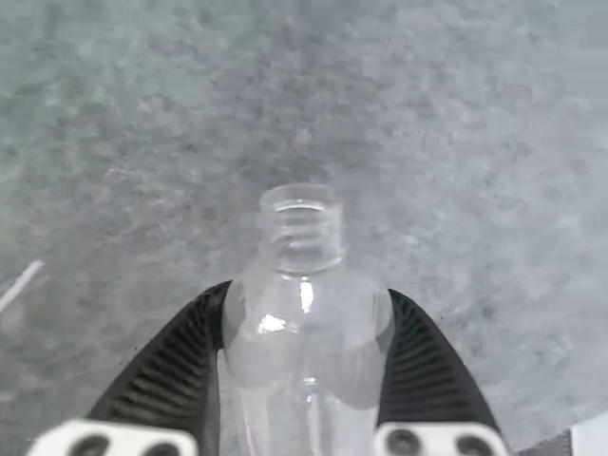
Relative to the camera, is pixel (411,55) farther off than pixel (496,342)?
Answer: no
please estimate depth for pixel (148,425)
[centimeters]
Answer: I'd say 7.8 centimetres.
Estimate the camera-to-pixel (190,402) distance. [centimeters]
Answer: I'd say 8.7 centimetres.
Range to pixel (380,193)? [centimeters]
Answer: Somewhere near 23.3 centimetres.
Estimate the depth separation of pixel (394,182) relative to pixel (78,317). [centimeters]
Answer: Estimated 5.5 centimetres.
